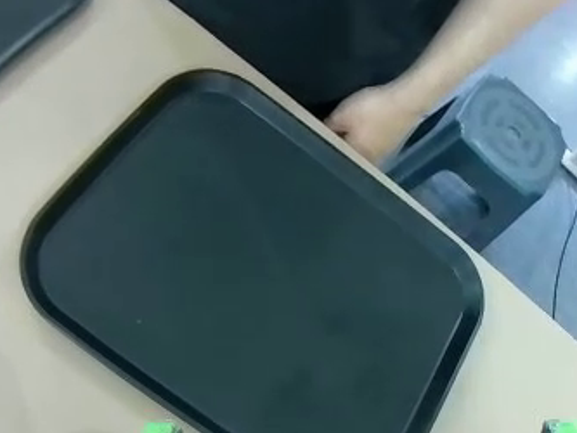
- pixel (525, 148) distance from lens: 1.33 metres
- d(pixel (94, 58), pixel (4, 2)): 0.11 metres
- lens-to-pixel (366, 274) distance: 0.52 metres
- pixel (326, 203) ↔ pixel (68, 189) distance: 0.22 metres
